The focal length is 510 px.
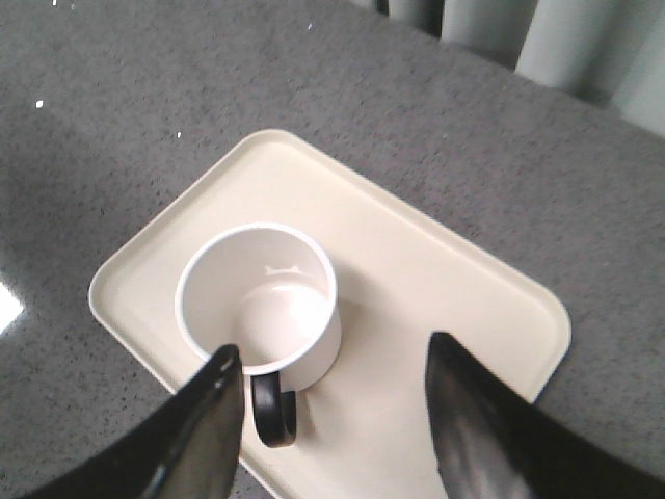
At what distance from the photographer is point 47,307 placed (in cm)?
40.6

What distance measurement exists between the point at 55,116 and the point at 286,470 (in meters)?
0.400

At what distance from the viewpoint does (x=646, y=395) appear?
13.07 inches

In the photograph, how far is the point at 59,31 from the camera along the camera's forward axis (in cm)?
56.8

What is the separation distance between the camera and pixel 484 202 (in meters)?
0.412

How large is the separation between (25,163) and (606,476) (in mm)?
532

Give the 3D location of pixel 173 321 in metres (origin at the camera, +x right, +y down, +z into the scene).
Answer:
(-0.117, 0.063, 0.386)

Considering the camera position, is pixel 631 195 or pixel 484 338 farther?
pixel 631 195

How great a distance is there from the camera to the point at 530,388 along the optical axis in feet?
1.100

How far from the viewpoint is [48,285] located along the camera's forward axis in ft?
1.363

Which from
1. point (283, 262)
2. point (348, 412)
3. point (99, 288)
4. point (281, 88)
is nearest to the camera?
point (348, 412)

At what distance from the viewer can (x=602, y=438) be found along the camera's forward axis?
1.056ft

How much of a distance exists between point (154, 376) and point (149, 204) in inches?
6.00

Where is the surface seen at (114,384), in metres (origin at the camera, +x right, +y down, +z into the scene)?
(-0.154, 0.105, 0.370)

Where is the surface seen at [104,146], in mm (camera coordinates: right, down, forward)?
(-210, -85, 482)

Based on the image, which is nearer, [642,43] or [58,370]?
[58,370]

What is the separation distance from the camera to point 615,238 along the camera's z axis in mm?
387

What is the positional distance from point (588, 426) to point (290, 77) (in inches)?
15.16

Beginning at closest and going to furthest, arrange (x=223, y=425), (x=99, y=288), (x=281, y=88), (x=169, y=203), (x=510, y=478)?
(x=510, y=478) → (x=223, y=425) → (x=99, y=288) → (x=169, y=203) → (x=281, y=88)

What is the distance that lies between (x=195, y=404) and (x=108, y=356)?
0.332m

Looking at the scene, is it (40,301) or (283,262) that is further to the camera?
(40,301)

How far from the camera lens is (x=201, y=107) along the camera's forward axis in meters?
0.494

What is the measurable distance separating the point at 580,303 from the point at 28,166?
0.482m
